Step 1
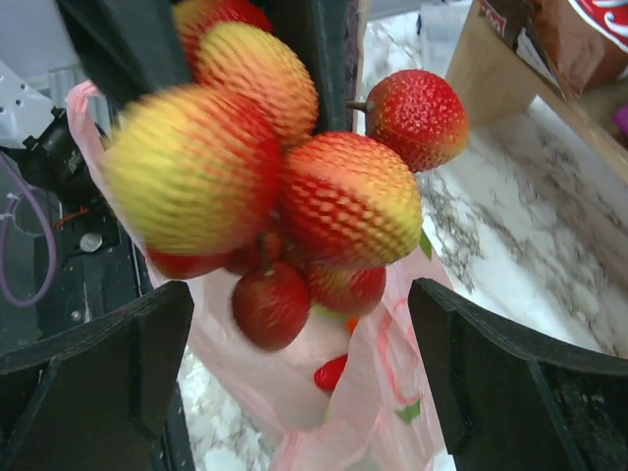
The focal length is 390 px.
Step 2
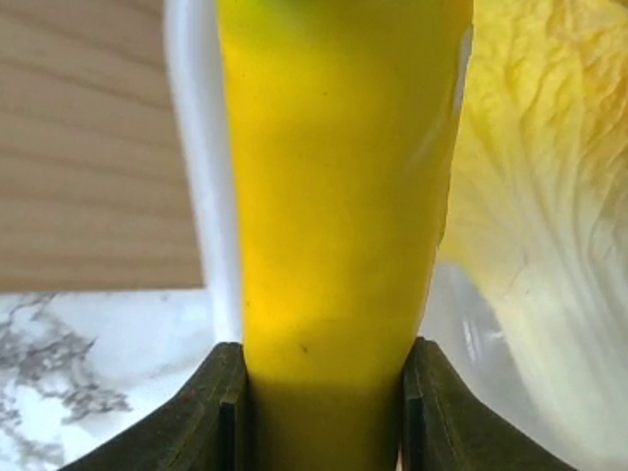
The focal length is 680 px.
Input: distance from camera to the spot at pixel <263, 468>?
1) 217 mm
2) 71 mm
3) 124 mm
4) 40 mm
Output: 3
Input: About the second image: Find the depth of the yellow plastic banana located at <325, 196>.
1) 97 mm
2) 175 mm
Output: 1
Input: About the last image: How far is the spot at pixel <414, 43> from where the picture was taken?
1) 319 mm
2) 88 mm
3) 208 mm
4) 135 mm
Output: 2
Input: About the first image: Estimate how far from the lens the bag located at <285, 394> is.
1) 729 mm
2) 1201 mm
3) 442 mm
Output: 3
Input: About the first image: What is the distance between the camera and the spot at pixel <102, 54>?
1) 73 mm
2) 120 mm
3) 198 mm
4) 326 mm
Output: 2
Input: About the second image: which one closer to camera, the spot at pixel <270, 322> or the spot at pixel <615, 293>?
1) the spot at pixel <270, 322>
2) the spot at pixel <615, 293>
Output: 1
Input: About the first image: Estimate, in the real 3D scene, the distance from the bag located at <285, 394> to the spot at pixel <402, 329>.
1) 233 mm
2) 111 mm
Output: 1
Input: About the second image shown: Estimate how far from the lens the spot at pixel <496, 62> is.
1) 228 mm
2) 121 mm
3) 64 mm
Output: 1
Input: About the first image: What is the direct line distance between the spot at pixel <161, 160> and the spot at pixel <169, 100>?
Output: 14 mm
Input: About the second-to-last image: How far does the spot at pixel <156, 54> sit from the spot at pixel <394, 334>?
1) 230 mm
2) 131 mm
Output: 1
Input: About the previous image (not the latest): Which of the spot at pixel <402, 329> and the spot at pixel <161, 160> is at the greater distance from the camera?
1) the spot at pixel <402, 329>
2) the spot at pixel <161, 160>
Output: 1
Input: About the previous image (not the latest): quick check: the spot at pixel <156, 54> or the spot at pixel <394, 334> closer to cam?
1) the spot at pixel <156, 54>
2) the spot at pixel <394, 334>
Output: 1
